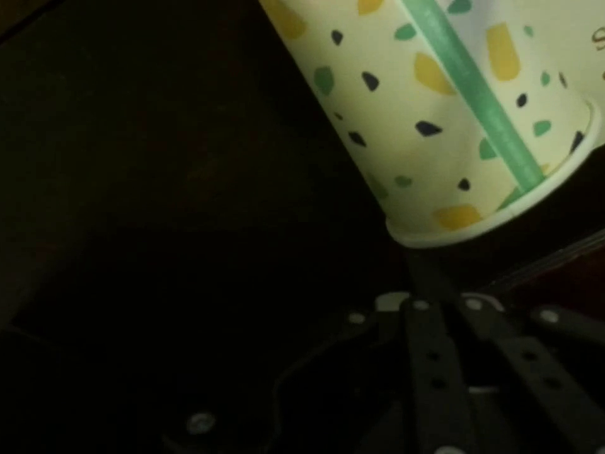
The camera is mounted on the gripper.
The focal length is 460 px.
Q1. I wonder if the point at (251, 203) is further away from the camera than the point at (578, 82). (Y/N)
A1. Y.

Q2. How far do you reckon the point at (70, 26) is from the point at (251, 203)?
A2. 10.5 centimeters.

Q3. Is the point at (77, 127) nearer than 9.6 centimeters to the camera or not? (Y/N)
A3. N.

